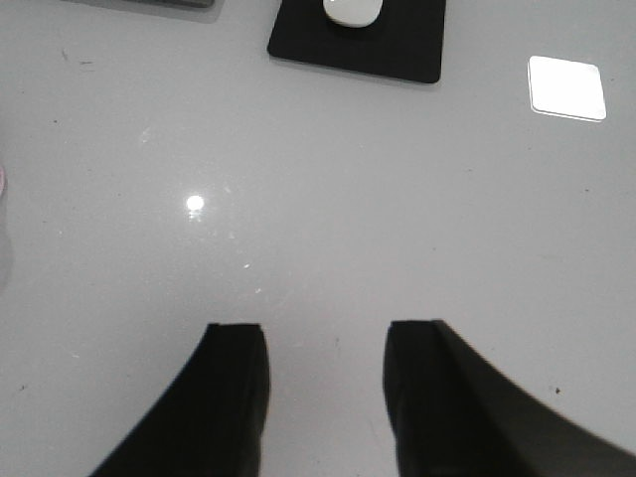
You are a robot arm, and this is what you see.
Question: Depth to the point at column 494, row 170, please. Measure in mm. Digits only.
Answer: 413

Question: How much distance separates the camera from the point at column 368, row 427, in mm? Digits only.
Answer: 309

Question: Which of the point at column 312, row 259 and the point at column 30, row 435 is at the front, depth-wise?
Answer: point at column 30, row 435

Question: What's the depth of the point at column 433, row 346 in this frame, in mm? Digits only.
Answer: 105

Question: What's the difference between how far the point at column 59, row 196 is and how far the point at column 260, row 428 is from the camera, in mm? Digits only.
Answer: 275

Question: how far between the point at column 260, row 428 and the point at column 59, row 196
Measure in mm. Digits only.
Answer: 336

